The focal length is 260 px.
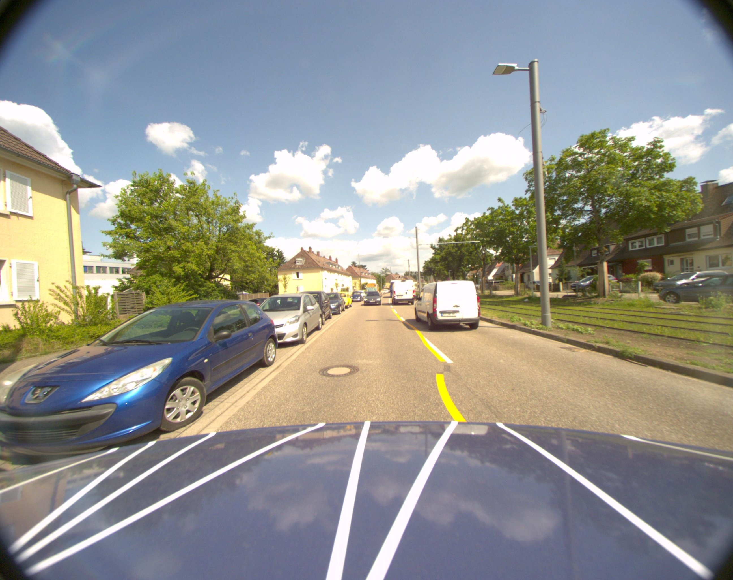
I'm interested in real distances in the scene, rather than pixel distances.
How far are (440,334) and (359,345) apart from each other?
8.30ft

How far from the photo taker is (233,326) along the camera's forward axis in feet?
14.6

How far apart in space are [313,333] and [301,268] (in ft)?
139

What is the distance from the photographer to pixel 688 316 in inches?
422

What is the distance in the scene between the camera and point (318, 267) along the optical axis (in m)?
49.9

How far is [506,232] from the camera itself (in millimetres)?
26293

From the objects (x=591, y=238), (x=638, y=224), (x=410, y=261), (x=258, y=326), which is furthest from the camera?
(x=410, y=261)

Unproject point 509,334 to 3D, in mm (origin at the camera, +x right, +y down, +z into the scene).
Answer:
(5147, 1498, 9357)

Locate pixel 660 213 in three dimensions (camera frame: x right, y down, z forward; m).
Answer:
(14.96, -4.05, 13.18)

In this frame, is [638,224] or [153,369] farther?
[638,224]

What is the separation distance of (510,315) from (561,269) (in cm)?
3166

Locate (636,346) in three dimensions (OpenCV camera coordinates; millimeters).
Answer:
(7176, 1420, 6867)

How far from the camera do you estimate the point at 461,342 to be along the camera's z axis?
26.6ft

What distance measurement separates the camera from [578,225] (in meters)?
20.6

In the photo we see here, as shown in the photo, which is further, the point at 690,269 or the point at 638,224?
the point at 690,269

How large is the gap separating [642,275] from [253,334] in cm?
3477

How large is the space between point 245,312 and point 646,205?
18929mm

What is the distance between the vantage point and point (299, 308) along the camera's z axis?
30.0 feet

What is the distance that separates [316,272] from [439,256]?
96.8ft

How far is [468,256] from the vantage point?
4632 cm

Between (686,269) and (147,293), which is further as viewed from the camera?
(686,269)

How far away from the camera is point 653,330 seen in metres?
8.85

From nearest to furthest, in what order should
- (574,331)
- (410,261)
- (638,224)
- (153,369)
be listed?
1. (153,369)
2. (574,331)
3. (638,224)
4. (410,261)
